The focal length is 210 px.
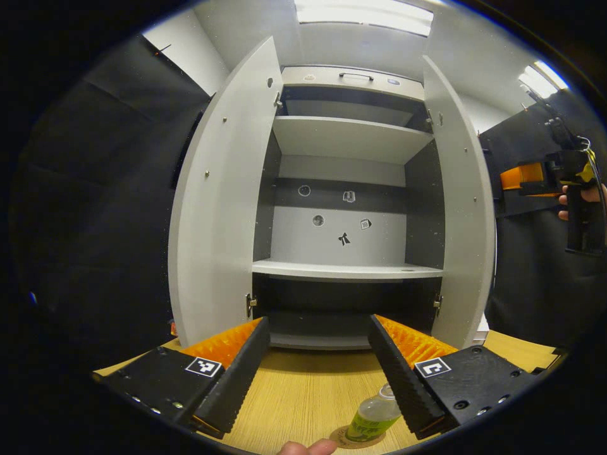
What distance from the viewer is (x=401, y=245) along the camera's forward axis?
67.3cm

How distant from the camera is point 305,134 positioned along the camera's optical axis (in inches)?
22.19

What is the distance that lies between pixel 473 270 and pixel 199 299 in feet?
1.458

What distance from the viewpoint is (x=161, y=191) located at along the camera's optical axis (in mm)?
753

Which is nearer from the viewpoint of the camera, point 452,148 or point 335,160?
point 452,148

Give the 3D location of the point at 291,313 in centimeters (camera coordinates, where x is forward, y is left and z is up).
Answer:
(57.3, 4.1, -29.9)

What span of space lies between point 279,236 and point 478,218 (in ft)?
1.943

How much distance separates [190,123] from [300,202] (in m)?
0.864

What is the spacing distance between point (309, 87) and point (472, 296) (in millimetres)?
761

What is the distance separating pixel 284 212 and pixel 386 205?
0.363 metres

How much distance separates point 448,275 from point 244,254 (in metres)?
0.435

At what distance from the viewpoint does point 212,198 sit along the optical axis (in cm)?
23.0

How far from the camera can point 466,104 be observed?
996mm

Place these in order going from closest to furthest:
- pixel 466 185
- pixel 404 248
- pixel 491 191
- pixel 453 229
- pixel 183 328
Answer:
pixel 183 328 < pixel 491 191 < pixel 466 185 < pixel 453 229 < pixel 404 248

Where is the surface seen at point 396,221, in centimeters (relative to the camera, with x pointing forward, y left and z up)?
(67.5, -33.4, 2.6)

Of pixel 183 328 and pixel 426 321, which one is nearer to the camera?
pixel 183 328

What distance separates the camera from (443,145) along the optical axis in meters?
0.382

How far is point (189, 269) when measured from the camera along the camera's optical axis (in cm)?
18.0

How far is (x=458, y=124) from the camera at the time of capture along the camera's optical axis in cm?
30.0

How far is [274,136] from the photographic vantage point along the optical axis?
56.3cm

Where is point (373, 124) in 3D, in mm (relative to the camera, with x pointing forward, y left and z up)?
(471, -188, 330)

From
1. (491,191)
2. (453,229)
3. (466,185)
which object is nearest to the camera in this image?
(491,191)

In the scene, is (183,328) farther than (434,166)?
No
